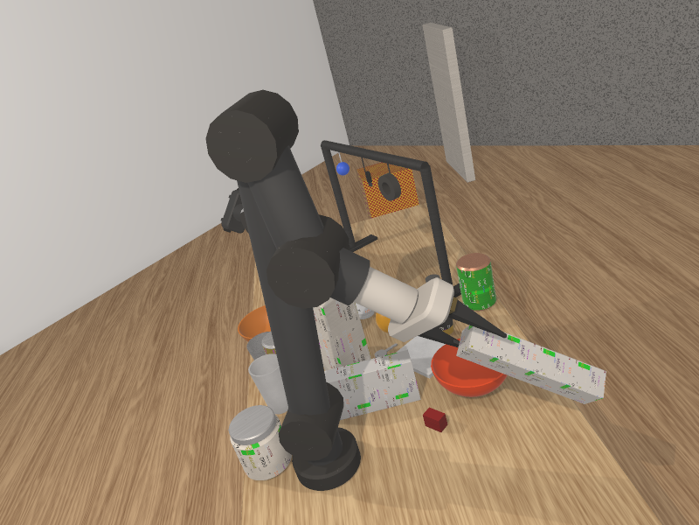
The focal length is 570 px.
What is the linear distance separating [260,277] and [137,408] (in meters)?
2.19

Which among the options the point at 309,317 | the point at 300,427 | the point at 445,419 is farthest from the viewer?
the point at 445,419

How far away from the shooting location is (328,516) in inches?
34.81

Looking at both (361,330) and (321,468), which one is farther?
(361,330)

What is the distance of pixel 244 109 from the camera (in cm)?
64.3

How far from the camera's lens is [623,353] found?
7.218ft

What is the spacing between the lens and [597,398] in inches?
30.85

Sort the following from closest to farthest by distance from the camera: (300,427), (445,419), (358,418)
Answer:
(300,427), (445,419), (358,418)

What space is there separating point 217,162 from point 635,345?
2.06 metres

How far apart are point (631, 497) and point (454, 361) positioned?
0.39 metres

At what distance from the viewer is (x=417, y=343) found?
119.7 cm

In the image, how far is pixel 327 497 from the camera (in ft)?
3.01

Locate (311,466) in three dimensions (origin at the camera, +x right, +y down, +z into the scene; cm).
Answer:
(-6.2, 33.5, 93.5)

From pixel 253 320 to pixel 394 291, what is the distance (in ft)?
2.43

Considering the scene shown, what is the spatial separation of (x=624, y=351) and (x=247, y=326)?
1.56 meters

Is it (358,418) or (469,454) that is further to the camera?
(358,418)

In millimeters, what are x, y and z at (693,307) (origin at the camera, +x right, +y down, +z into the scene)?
(1408, 184, 2333)

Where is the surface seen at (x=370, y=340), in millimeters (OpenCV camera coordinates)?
(47, 173, 1261)

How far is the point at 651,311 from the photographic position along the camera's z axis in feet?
7.80

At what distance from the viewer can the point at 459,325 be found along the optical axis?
1.23 meters

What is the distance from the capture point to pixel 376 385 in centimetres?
103.5

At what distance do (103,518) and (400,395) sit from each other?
1632 millimetres
